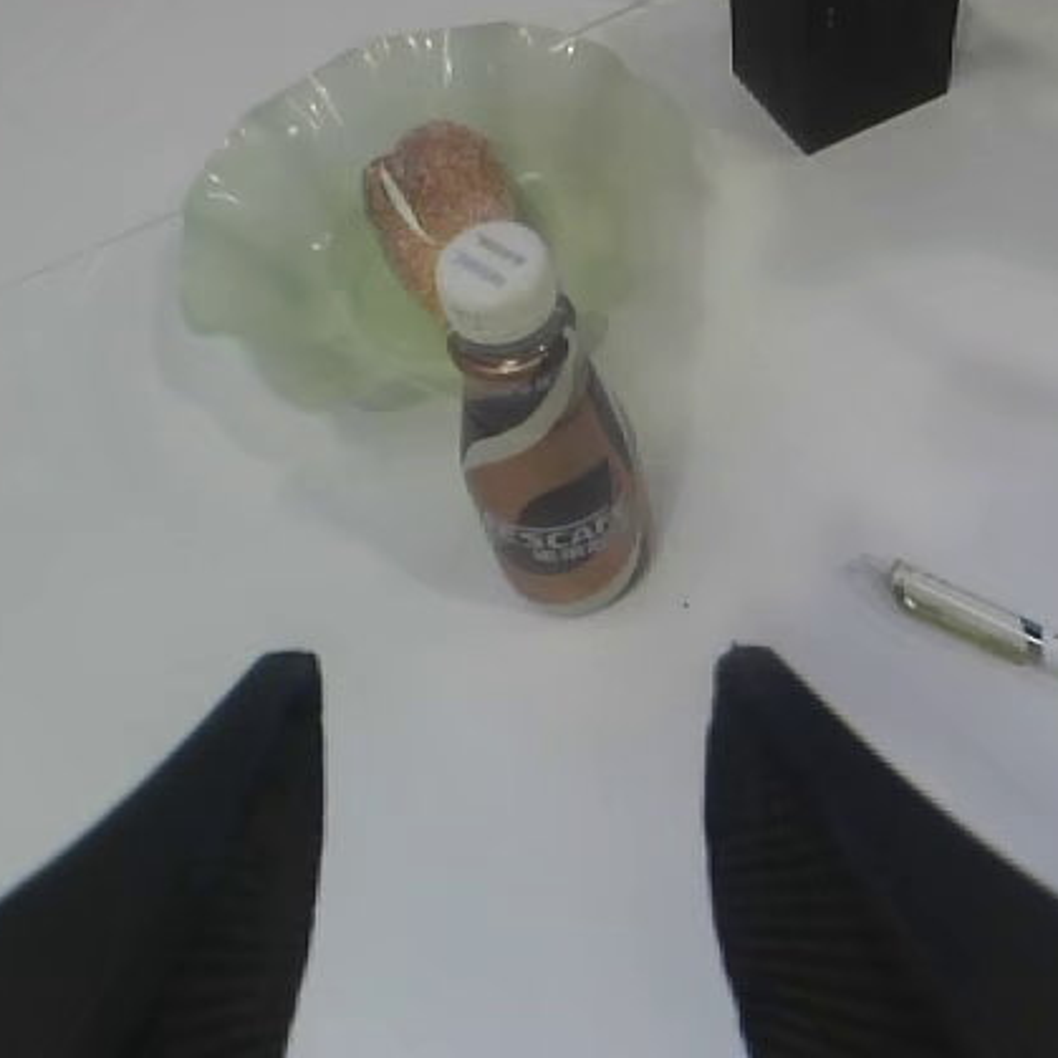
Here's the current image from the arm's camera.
the coffee bottle width estimate ... 0.05m.
